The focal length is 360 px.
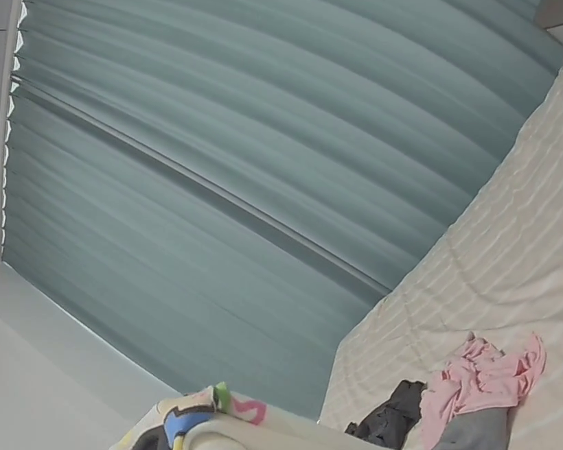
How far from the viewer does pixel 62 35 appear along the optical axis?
1.59 metres

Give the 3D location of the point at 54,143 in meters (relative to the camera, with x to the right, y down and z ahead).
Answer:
(-1.376, -0.535, 1.878)

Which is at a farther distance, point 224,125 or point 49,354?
point 49,354

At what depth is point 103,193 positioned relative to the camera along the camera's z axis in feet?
6.33

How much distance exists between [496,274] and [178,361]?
6.888ft

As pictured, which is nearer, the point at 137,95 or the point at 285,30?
the point at 285,30

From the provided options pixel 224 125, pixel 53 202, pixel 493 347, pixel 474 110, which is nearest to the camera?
pixel 493 347

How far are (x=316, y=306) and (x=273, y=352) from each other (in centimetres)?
44.4

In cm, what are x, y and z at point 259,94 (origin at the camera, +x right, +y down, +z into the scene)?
(-7.7, -57.3, 153.8)

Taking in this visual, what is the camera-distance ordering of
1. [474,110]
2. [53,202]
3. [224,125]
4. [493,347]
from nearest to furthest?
[493,347], [474,110], [224,125], [53,202]

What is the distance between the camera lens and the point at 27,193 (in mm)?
2099

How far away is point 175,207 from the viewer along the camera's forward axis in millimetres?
1855

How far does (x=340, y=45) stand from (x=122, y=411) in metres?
2.55

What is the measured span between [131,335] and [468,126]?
2.40 metres

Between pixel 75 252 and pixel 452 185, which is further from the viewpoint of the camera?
pixel 75 252

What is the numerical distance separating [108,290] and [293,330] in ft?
4.25

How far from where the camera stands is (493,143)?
139.8cm

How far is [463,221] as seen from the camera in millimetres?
1275

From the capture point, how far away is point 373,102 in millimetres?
1455

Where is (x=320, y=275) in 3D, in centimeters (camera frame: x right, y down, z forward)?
(19.9, 24.6, 179.6)

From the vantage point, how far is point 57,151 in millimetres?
1893

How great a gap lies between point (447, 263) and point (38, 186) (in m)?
2.41

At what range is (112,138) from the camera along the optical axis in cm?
177.2
